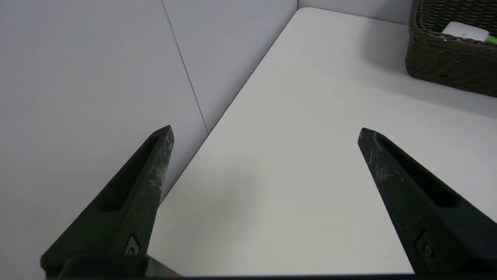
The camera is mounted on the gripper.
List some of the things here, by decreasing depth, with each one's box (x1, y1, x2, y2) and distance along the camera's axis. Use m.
white and green object: [442, 21, 497, 44], 0.427 m
dark brown wicker basket: [406, 0, 497, 97], 0.374 m

